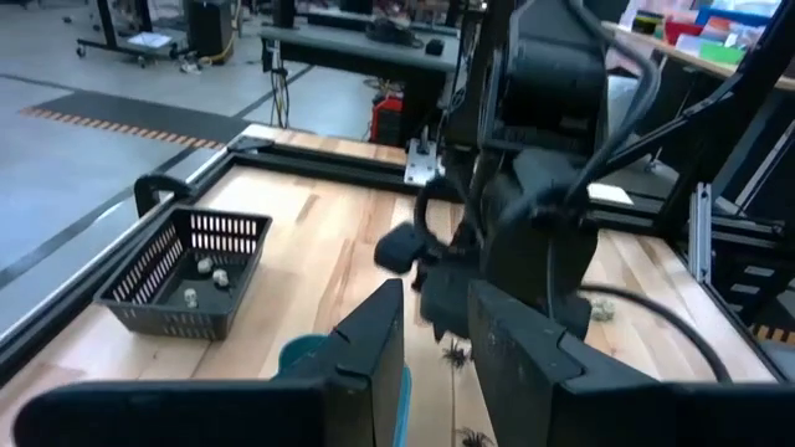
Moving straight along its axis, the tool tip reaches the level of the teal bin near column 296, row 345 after 0.168 m.
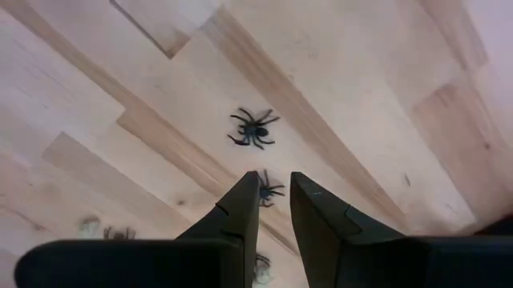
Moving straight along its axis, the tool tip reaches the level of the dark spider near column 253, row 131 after 0.070 m.
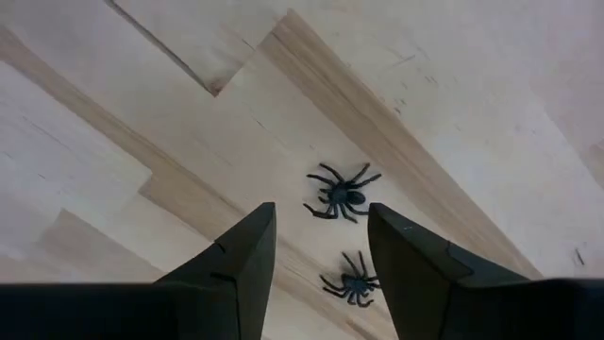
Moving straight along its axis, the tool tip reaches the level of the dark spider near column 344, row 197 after 0.026 m.
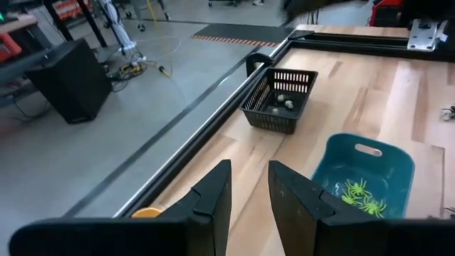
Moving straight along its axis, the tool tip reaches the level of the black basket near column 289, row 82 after 0.411 m.
